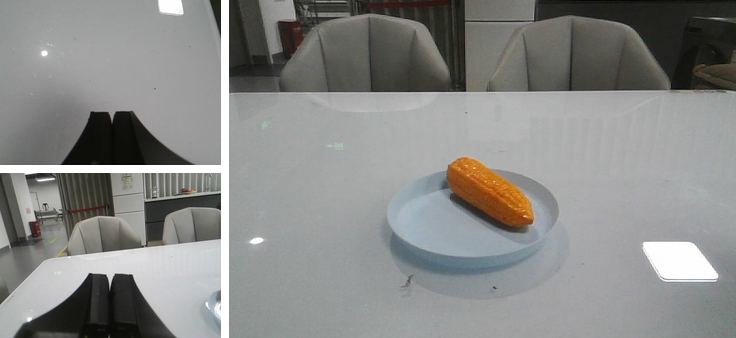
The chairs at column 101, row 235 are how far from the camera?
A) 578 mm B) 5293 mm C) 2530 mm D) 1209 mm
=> D
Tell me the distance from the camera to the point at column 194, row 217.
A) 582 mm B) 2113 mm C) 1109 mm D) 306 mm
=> C
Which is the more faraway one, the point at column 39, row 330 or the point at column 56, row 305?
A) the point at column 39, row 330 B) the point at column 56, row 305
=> B
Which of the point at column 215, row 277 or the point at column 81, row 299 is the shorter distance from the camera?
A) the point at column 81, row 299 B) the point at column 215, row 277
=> A
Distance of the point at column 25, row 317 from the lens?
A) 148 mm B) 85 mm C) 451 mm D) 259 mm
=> C
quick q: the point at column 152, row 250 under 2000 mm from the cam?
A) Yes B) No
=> A
